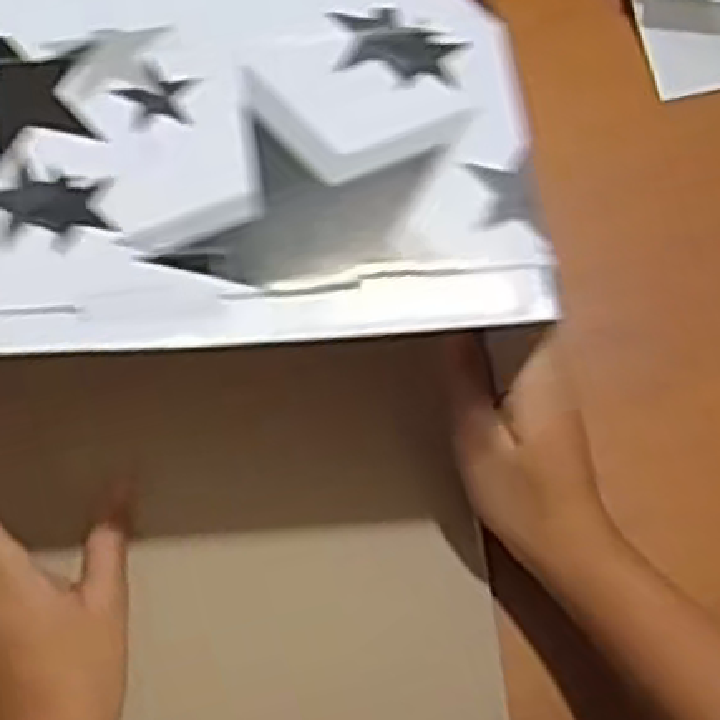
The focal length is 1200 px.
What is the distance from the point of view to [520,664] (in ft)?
1.755

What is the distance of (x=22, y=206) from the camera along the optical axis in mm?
412

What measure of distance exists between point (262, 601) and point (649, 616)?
154 mm

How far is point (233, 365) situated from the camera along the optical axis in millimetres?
522

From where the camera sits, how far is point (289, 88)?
437 millimetres

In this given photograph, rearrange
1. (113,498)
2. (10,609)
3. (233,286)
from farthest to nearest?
(113,498)
(10,609)
(233,286)

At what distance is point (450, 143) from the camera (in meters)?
0.434

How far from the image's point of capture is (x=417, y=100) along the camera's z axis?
43.8 cm

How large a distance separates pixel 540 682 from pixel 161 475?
17.6cm

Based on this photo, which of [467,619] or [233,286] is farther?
[467,619]

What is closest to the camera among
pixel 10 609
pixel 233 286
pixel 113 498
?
pixel 233 286

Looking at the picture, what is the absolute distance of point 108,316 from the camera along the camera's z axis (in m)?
0.405

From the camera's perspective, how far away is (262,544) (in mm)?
529

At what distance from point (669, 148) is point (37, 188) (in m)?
0.341

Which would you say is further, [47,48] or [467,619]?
[467,619]

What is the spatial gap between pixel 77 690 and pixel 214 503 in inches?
3.79

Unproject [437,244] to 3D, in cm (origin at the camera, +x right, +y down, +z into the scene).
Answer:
(2.6, -4.1, 42.3)

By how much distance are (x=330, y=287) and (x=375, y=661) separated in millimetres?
185

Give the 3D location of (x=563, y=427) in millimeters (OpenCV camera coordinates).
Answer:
(78, 25, 498)

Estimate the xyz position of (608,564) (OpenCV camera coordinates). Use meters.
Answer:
(0.091, 0.075, 0.487)

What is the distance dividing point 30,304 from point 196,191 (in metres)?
0.071

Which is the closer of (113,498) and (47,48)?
(47,48)

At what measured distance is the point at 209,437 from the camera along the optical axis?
0.525 metres
